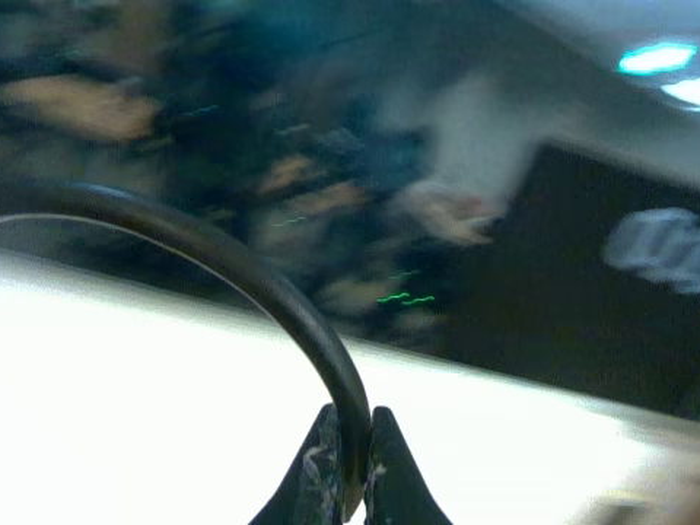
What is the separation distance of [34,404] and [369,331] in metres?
0.378

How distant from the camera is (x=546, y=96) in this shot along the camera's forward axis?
1.745 ft

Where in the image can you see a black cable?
(196, 231)

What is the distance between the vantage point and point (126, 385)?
1.721 ft

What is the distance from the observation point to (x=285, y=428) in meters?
0.589

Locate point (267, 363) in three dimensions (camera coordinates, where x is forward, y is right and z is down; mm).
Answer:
(550, -94, 117)

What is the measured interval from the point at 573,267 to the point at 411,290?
224 mm

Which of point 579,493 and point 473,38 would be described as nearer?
point 473,38

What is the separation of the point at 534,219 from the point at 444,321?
0.172 meters

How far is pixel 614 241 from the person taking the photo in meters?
0.614

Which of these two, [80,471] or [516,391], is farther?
[516,391]

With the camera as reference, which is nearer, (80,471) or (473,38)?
(473,38)

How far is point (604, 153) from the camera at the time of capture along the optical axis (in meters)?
0.568

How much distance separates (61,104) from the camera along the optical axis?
0.466 metres

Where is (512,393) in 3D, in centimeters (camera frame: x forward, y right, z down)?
(67.3, 23.5, 18.8)

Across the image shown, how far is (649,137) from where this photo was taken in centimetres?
57.1

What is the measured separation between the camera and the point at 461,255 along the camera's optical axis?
58.3cm

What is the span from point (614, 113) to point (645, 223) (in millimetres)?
161
